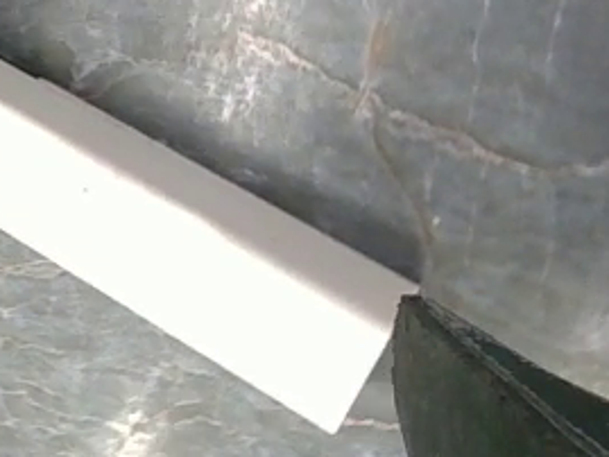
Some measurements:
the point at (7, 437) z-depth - 269mm
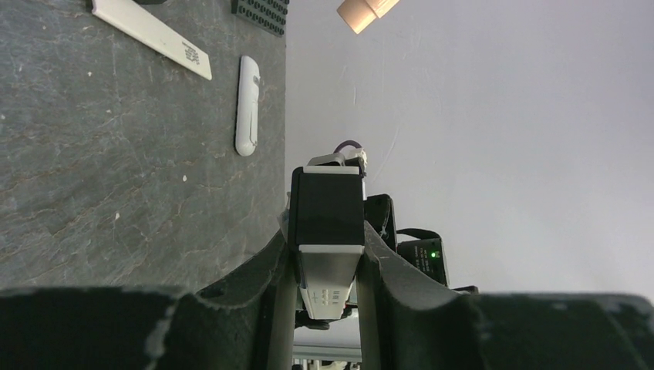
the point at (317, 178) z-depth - 104mm
